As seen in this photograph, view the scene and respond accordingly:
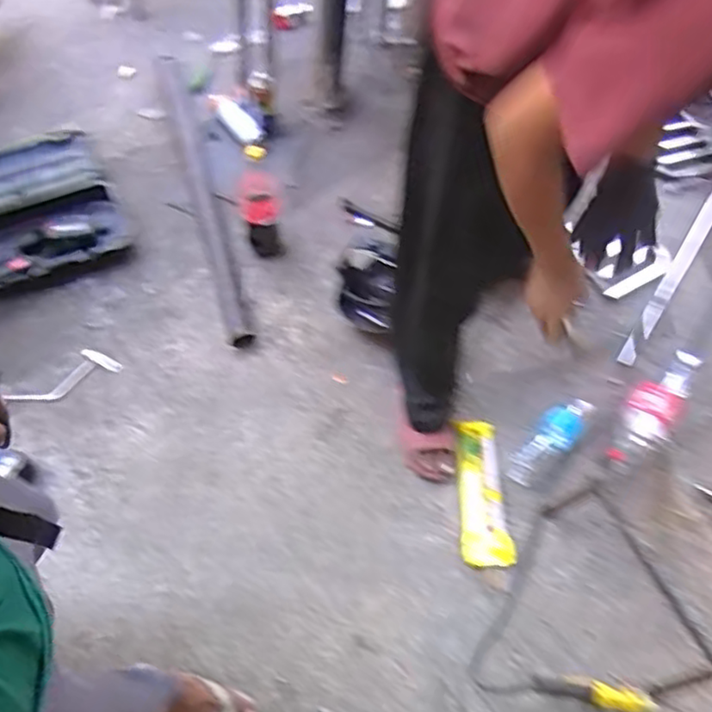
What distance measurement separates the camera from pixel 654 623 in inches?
52.52

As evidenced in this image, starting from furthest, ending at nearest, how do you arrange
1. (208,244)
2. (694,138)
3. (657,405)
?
(694,138) > (208,244) > (657,405)

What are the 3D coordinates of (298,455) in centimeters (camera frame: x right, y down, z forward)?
(-13.7, 23.5, 156.8)

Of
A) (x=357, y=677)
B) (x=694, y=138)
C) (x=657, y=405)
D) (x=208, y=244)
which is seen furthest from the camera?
(x=694, y=138)

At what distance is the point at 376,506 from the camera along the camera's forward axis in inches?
58.69

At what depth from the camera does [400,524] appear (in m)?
1.46

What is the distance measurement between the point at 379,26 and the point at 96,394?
60.13 inches

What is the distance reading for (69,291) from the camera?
5.416 feet

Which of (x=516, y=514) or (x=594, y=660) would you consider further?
(x=516, y=514)

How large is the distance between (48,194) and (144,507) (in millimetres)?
957

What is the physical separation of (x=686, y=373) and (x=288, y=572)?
1.02m

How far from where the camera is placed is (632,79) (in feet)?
1.98

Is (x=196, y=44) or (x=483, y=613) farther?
(x=196, y=44)

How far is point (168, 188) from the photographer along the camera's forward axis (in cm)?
191.6

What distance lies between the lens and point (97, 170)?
1888 millimetres

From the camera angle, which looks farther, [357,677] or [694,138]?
[694,138]

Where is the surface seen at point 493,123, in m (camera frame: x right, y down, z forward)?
(0.166, -0.279, 0.793)

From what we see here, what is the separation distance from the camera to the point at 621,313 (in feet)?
5.53

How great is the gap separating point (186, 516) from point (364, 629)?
0.45 m

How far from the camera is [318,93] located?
6.791ft

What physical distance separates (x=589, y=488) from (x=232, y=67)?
158.4 centimetres

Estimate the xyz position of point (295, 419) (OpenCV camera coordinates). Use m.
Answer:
(-0.148, 0.156, 1.619)

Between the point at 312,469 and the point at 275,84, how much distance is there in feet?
3.95
